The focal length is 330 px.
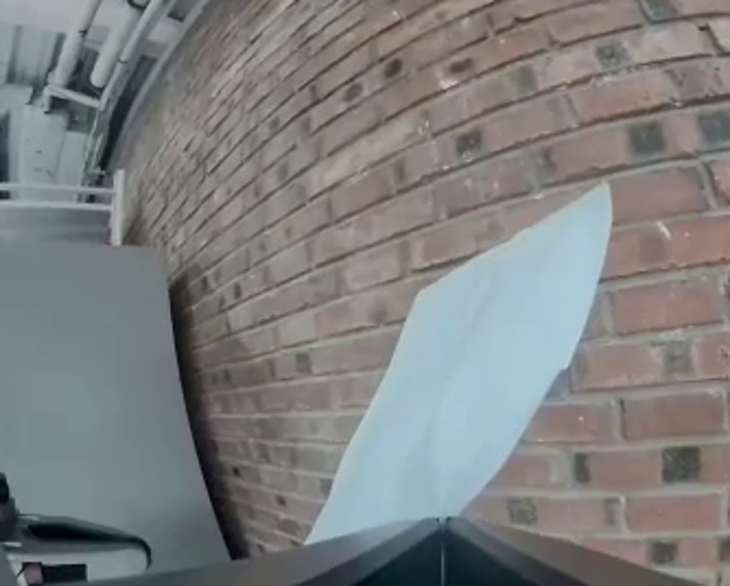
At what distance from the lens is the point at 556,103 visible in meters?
0.331

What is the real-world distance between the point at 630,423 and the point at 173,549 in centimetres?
97.9

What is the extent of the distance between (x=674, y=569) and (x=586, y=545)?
11.8 cm

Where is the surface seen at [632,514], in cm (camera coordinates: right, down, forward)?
(29.3, 24.3, 23.4)

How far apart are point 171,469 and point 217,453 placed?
153 mm

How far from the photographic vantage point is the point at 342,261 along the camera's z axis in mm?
531

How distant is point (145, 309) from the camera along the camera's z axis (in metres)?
0.793

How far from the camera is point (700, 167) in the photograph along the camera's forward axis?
0.744 feet

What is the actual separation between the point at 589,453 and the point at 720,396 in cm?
15.8

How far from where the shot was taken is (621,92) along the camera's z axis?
282 mm

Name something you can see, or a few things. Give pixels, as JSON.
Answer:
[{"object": "sheet", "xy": [464, 364]}]

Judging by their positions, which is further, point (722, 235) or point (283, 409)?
point (283, 409)

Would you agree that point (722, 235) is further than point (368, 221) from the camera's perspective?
No

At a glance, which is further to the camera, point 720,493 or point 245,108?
point 245,108

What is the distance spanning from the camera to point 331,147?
22.13 inches

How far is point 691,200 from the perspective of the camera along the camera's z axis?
9.16 inches

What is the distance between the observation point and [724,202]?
21.0cm

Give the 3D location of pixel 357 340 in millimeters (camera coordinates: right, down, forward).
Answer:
(-13, 71, 506)
